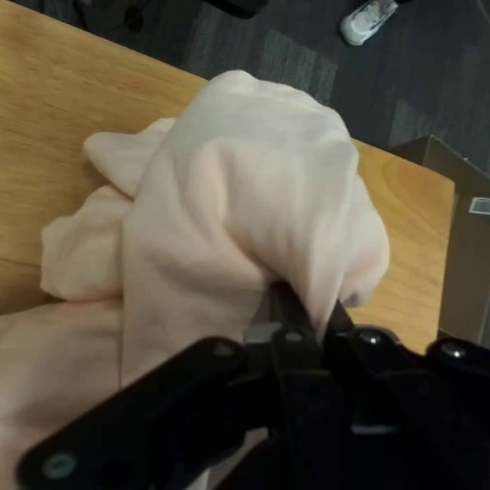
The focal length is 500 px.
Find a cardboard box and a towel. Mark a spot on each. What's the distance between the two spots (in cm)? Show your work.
Cardboard box: at (484, 198), depth ≈ 146.6 cm
Towel: at (233, 209), depth ≈ 16.1 cm
Offset in the image plane ≈ 80.3 cm
Depth offset = 146.6 − 16.1 = 130.5 cm
Straight-line distance = √(offset in the image plane² + depth offset²) = √(80.3² + 130.5²) = 153.2 cm
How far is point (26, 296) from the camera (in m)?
0.28
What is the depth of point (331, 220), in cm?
15.0
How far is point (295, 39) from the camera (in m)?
1.46
